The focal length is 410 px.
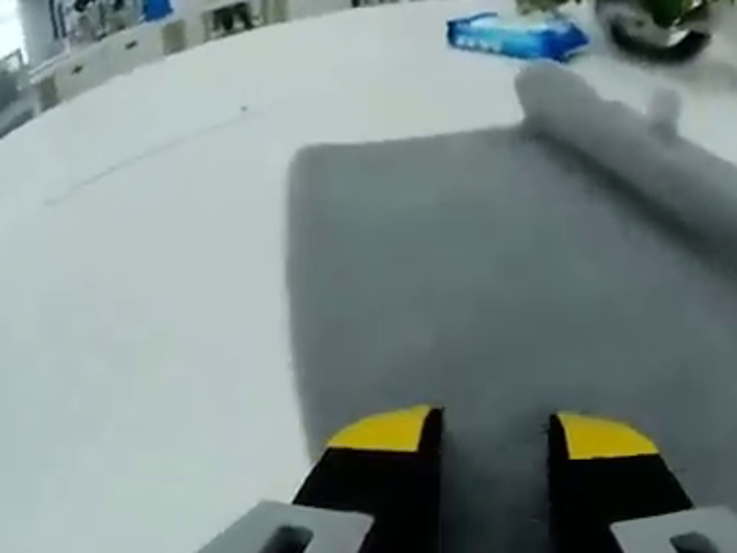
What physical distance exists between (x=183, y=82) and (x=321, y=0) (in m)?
2.13

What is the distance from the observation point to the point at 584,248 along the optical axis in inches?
6.51

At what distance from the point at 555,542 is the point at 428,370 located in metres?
0.07

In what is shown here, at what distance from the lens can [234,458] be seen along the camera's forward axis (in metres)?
0.13

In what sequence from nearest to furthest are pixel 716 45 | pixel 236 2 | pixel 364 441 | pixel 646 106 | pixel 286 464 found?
pixel 364 441 → pixel 286 464 → pixel 646 106 → pixel 716 45 → pixel 236 2

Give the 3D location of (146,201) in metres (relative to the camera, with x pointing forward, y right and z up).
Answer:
(0.278, -0.172, 0.050)

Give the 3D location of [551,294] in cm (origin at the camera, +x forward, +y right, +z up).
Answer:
(15.0, 7.1, -0.8)

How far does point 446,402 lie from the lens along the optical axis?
12.7 cm

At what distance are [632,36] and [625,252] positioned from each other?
17.84 inches

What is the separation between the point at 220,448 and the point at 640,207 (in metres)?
0.22

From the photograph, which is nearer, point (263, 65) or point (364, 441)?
point (364, 441)

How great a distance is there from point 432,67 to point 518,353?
380 millimetres

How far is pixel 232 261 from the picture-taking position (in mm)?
208

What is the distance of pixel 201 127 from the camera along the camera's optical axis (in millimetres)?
370

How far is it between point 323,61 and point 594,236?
0.44 m

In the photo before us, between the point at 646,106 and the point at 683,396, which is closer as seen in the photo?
the point at 683,396

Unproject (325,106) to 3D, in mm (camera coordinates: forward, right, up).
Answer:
(353, -45, 151)

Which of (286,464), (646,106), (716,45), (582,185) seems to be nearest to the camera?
(286,464)

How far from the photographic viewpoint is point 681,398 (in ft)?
0.35

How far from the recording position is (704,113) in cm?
28.0

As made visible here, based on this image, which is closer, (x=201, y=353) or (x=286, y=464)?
(x=286, y=464)

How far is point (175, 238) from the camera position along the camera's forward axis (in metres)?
0.23

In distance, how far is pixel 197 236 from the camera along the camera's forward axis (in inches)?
9.10
